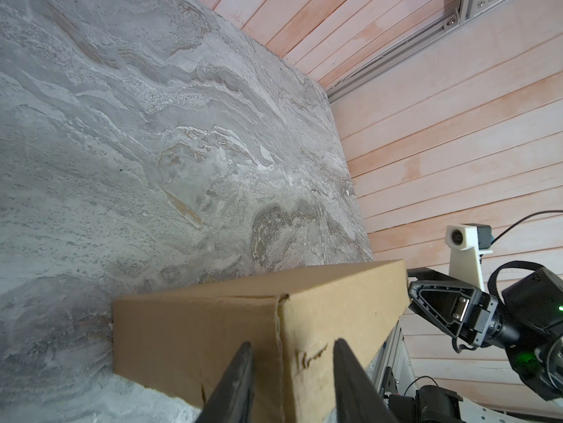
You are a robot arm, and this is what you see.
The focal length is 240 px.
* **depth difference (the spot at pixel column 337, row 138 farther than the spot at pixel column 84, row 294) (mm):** 557
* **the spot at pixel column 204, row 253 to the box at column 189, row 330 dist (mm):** 147
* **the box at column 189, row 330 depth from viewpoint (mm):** 120
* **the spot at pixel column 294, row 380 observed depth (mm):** 83
